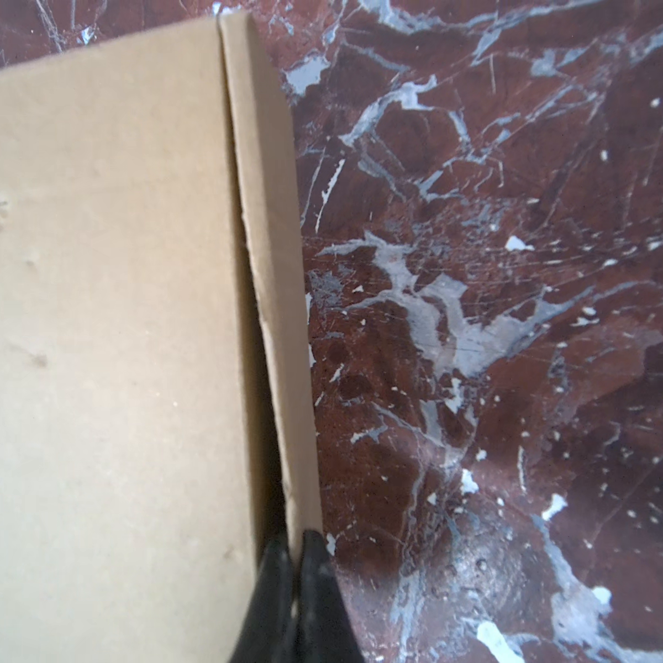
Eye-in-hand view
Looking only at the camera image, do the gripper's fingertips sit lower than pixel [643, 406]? Yes.
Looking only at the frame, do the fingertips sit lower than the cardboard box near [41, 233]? Yes.
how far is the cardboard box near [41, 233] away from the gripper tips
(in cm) The cardboard box near [41, 233] is 9.5 cm away.
